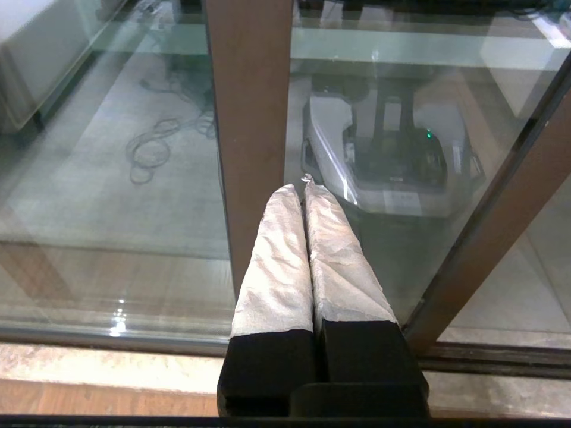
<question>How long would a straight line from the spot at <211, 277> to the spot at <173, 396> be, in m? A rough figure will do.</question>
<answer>about 0.42 meters</answer>
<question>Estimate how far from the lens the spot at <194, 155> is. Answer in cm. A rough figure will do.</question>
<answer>about 61 centimeters</answer>
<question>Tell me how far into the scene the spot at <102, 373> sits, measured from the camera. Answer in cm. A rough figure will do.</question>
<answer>about 108 centimeters</answer>
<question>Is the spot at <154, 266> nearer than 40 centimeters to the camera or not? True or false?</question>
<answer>false</answer>
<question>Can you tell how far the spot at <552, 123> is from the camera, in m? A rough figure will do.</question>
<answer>about 0.51 meters</answer>
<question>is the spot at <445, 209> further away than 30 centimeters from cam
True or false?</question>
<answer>true</answer>
